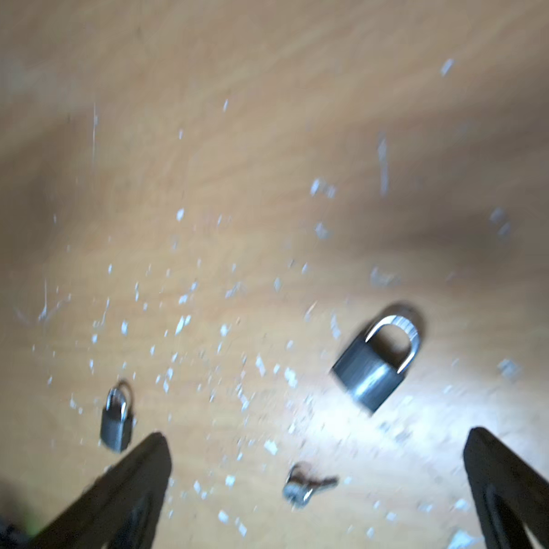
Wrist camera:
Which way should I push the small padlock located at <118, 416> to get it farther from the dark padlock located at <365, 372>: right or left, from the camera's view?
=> Left.
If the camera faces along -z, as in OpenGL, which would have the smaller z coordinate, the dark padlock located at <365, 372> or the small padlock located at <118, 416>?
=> The small padlock.
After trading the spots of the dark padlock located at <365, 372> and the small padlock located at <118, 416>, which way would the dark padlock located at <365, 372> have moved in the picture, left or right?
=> Left.
